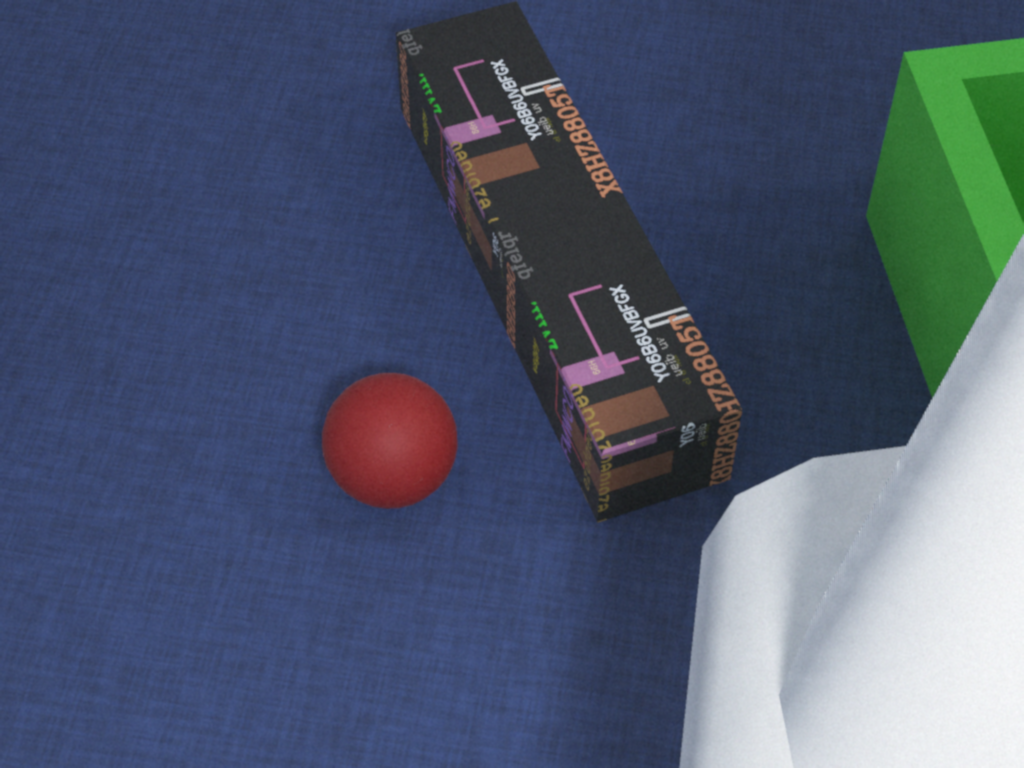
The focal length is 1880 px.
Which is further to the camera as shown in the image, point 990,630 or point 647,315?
point 647,315

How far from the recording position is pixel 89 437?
577 mm

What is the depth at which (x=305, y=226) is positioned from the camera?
2.058ft

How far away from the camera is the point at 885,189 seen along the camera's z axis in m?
0.60

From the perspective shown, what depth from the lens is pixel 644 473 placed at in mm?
546

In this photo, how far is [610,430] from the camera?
0.53 m

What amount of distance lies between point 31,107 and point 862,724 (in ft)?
1.53

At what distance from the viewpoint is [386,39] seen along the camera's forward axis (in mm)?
680

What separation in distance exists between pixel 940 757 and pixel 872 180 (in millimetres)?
404

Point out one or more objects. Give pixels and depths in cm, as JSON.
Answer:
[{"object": "ball", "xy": [389, 440], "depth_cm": 53.2}]

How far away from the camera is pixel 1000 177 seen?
0.54m

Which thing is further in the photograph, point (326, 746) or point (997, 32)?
point (997, 32)

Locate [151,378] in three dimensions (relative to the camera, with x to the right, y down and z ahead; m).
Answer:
(-0.113, -0.002, 0.590)

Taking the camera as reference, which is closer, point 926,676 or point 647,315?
point 926,676

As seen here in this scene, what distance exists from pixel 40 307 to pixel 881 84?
300mm

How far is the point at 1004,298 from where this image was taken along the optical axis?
0.22 m

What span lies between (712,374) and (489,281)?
0.09 metres

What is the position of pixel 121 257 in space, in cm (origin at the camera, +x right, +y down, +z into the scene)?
(-12.9, -4.2, 61.9)
